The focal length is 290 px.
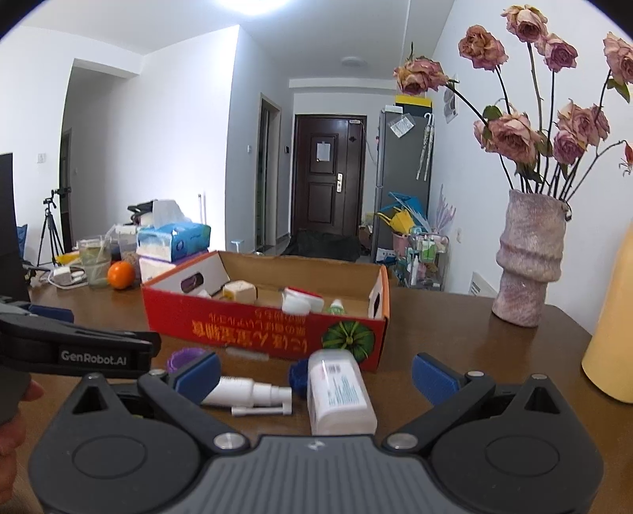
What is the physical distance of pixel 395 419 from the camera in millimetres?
252

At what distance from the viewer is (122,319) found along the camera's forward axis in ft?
1.310

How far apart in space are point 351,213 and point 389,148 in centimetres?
194.9

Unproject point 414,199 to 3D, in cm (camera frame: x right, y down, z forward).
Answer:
(85.0, -76.8, 243.5)

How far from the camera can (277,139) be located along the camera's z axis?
149.37 inches

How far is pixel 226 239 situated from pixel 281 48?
2463 mm

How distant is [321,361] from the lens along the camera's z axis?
0.233 m

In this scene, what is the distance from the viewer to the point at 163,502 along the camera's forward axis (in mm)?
34

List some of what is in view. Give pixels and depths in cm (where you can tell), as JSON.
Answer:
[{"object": "white spray bottle", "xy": [247, 392], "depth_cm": 25.0}, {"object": "pink vase", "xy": [528, 253], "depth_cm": 40.1}, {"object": "white labelled bottle", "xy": [338, 390], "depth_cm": 20.2}, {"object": "green bottle", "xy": [336, 307]}, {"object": "red cardboard box", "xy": [253, 324], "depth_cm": 33.1}]

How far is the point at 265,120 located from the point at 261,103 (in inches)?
12.76

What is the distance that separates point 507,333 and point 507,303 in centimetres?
6.9

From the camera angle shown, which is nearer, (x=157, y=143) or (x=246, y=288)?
(x=246, y=288)

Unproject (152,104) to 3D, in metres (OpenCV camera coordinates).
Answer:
(-1.845, -2.018, 2.430)

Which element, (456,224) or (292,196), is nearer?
(456,224)

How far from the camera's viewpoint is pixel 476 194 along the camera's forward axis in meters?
1.388

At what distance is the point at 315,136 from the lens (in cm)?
430.2

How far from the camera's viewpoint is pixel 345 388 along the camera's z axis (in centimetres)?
20.4

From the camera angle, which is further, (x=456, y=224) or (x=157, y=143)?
(x=157, y=143)
